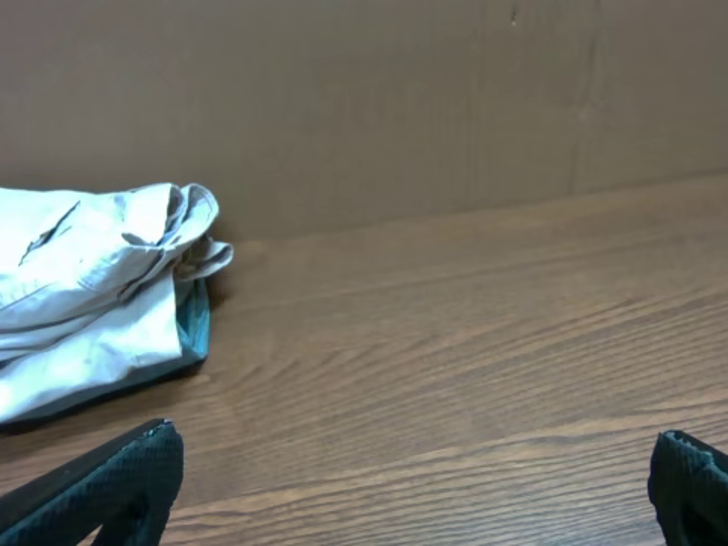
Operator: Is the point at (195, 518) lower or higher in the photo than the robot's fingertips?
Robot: In the photo, the point at (195, 518) appears lower than the robot's fingertips.
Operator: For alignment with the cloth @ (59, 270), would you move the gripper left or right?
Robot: For the cloth @ (59, 270), it's left.
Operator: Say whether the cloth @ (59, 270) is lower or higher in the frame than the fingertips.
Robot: In the frame, the cloth @ (59, 270) appears higher than the fingertips.
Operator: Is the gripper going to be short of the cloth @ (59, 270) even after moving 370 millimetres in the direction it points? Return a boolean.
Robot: False
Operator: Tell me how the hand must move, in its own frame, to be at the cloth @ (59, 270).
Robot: Move the gripper 231 millimetres left, 63 millimetres down and 211 millimetres forward.
